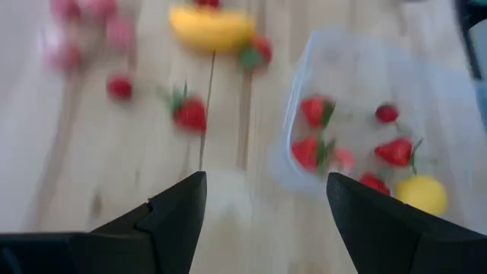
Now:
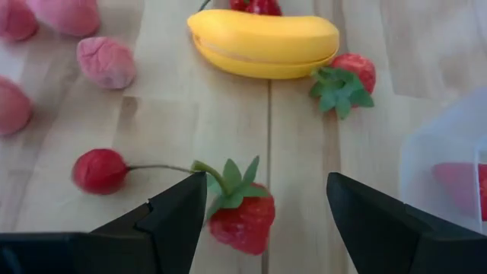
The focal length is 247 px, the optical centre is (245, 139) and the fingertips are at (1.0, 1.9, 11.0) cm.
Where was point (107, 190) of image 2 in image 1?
[124, 97]
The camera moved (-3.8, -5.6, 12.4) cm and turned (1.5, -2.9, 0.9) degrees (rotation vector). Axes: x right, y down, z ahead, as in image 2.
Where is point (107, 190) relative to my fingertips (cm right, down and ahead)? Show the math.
Match in image 1: (124, 97)
Lens distortion: small
Corrected for the turn = (124, 97) rotated by (-1.5, 2.9, -0.9) degrees = (139, 106)
Parallax in y = 106 − 190 = -84 px
Pixels from centre = 106 − 139 = -33 px
Depth = (focal length × move down − pixels from centre × move ahead) / parallax = (247 × (-5.6) − (-33) × 12.4) / (-84) = (-1383.2 − (-409.2)) / (-84) = -974 / (-84) = 11.6 cm
Right of the camera = (x − centre x) × depth / focal length = (107 − 245) × 11.6 / 247 = -6.5 cm
Down from the camera = (y − centre y) × depth / focal length = (190 − 139) × 11.6 / 247 = 2.4 cm
From the fingertips = (right, down, depth) − fingertips = (-6.5, 2.4, 11.6) − (1.0, 1.9, 11.0) = (-7.5, 0.5, 0.6) cm
Between the fingers? no
